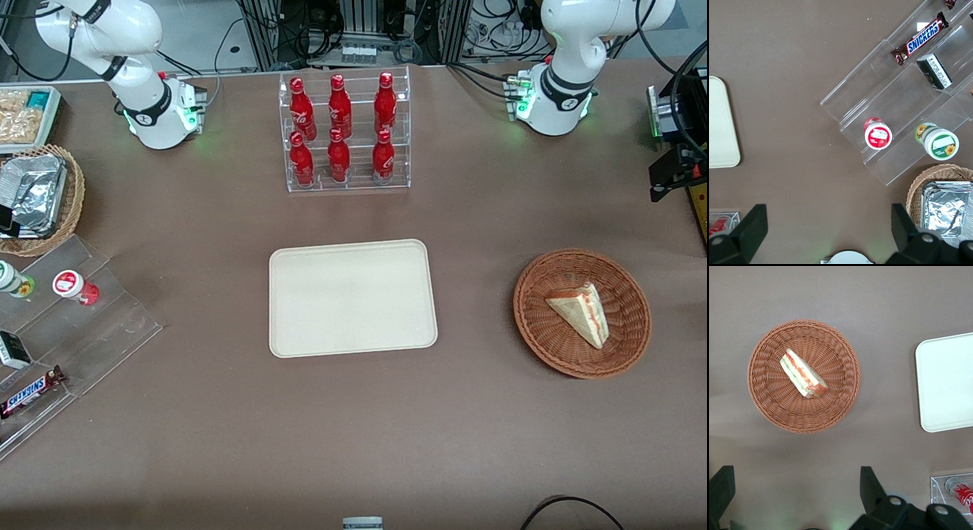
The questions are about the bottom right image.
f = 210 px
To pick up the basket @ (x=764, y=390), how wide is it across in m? 0.292
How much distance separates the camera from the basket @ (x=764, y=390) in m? 0.597
